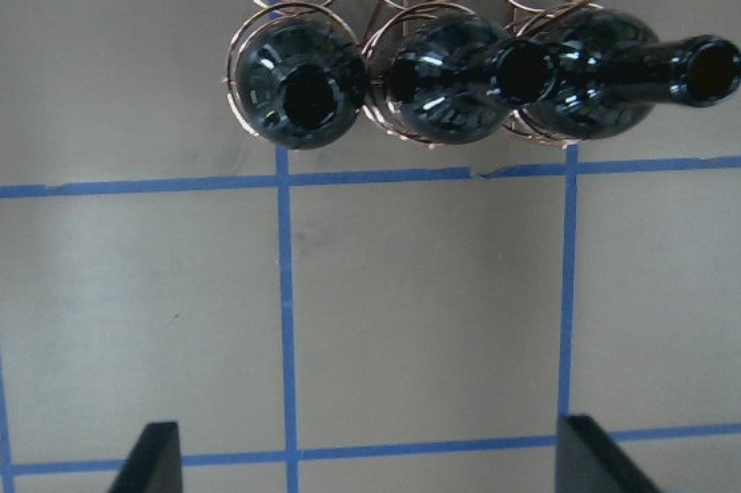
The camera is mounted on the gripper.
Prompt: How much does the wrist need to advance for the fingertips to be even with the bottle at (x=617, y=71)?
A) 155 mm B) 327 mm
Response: A

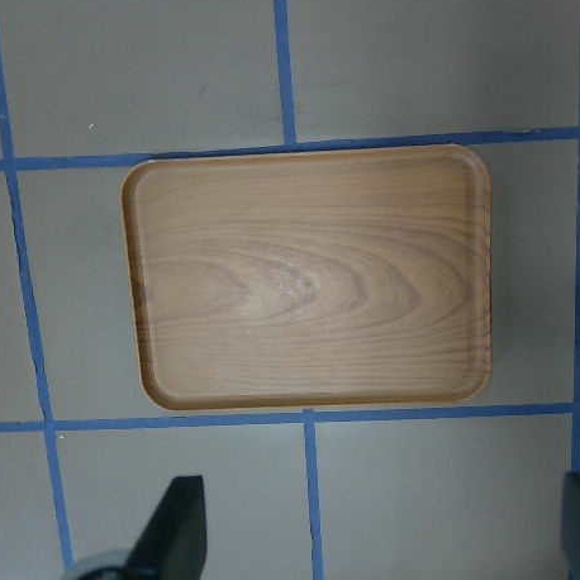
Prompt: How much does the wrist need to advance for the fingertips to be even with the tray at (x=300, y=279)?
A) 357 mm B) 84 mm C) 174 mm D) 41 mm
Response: A

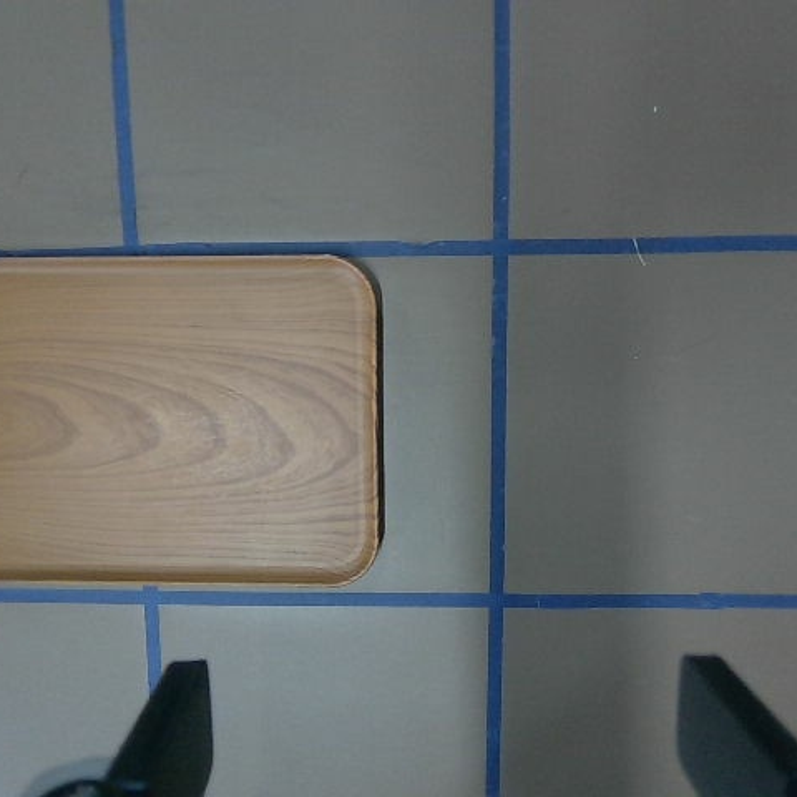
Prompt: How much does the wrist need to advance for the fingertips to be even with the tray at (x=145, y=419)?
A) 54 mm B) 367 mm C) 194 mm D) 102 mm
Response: B

